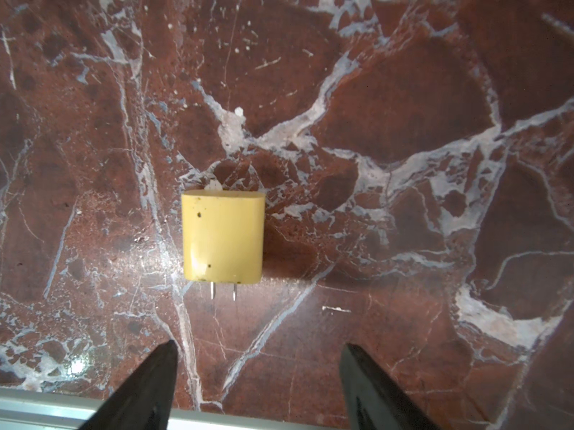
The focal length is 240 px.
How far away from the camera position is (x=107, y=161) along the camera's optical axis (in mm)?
131

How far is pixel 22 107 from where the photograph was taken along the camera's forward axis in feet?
0.400

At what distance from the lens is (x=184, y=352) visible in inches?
6.17

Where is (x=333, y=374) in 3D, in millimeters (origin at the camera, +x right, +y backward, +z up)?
(30, -166, -99)

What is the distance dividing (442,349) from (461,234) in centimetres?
7.0

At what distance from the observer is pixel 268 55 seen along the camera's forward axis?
12.8 centimetres

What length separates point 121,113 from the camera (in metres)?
0.127

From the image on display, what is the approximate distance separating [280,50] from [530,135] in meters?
0.139

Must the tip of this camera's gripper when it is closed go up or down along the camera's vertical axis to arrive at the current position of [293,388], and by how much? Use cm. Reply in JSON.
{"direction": "down", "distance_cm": 6.0}

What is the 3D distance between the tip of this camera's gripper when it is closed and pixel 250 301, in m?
0.060

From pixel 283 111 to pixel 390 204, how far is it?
78mm

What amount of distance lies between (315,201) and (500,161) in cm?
10.1

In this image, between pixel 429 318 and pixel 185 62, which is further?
pixel 429 318

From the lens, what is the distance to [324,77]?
133 mm

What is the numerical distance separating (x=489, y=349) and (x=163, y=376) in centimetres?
19.3

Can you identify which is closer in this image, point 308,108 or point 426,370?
point 308,108

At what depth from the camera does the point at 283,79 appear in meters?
0.131

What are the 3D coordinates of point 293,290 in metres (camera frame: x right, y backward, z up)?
(0.003, -0.154, -0.045)

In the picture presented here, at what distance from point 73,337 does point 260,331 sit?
130mm

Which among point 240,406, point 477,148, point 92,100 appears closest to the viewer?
point 92,100

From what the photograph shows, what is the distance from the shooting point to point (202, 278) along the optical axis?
120 mm

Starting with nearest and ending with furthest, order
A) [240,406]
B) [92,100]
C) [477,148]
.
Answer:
[92,100] → [477,148] → [240,406]

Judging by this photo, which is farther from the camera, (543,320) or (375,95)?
(543,320)

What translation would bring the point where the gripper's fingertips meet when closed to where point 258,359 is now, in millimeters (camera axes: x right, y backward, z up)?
(-8, -67, -40)

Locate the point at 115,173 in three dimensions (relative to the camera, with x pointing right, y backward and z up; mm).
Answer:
(-103, -133, 23)

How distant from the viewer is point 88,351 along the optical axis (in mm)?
152

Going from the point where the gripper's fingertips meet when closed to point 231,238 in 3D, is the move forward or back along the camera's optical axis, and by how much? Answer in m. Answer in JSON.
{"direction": "forward", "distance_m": 0.023}
